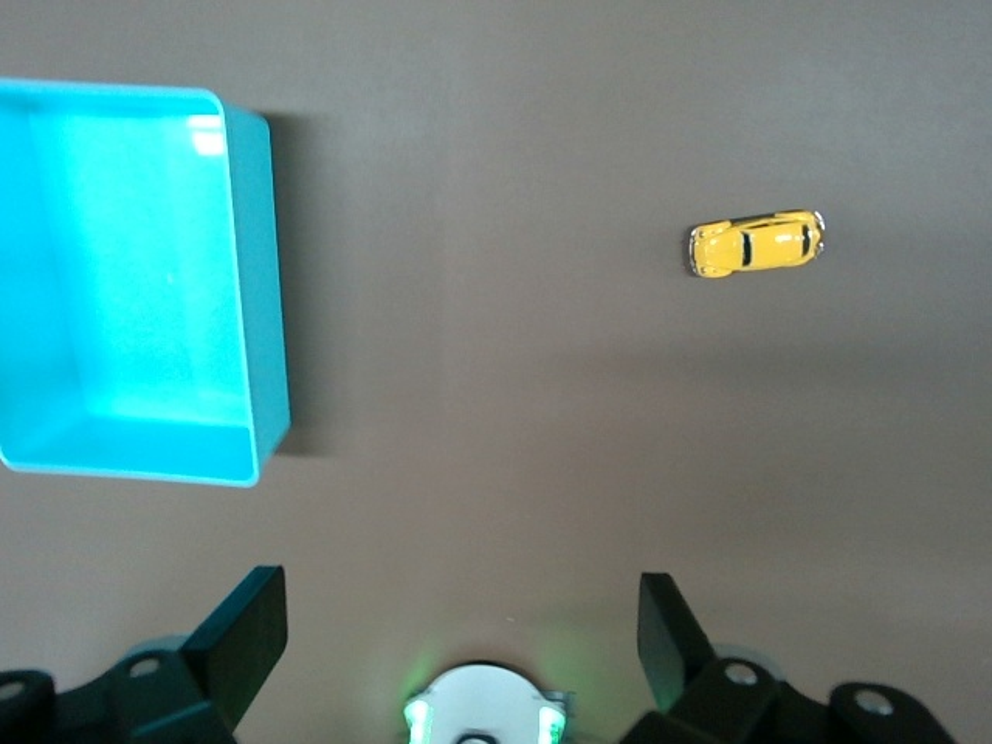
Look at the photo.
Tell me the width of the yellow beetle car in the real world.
4.4 cm
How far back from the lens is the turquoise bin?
60.6 cm
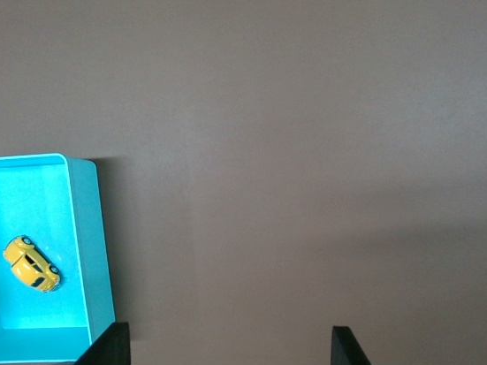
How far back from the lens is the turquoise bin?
60.1 cm
